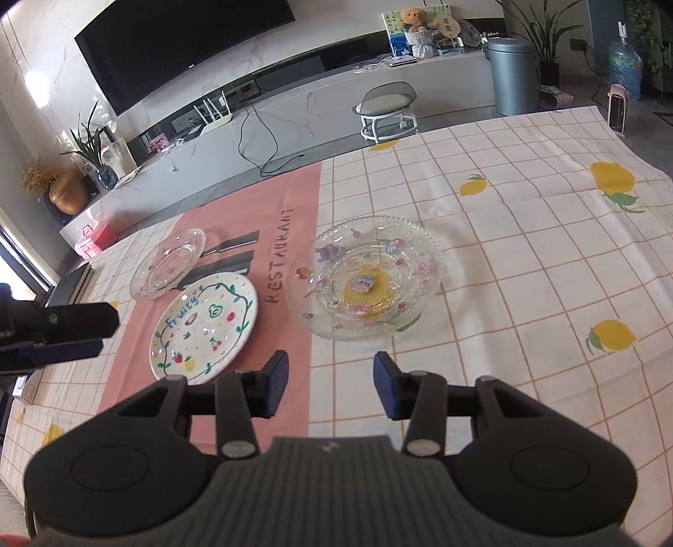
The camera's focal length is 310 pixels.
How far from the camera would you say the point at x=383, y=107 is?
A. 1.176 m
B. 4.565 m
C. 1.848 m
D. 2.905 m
A. 1.176 m
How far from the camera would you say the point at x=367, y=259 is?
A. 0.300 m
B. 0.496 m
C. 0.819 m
A. 0.300 m
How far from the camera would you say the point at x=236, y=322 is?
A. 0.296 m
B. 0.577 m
A. 0.296 m
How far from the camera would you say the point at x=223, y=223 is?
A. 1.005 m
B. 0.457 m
B. 0.457 m
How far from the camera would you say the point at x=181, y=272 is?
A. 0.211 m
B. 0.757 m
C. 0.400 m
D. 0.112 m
C. 0.400 m
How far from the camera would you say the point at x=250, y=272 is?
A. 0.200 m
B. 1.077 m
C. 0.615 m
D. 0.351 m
D. 0.351 m
